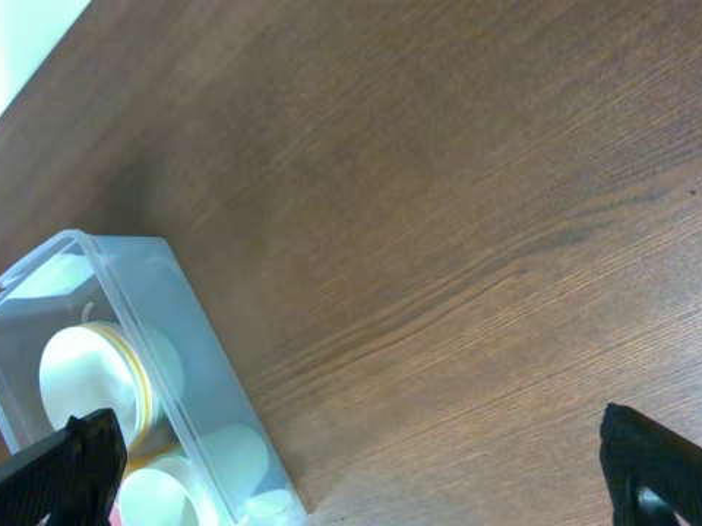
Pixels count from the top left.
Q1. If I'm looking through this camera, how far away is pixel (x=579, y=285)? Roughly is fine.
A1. 32 centimeters.

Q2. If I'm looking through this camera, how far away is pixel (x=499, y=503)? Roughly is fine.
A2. 36 centimeters.

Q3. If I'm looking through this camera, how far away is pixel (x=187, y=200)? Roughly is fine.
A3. 43 centimeters.

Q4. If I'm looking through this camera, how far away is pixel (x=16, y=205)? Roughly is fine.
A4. 52 centimeters.

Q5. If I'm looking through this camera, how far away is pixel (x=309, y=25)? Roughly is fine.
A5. 37 centimeters.

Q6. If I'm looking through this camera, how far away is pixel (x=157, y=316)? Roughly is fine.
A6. 38 centimeters.

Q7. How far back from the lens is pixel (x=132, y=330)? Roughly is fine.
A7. 35 centimeters.

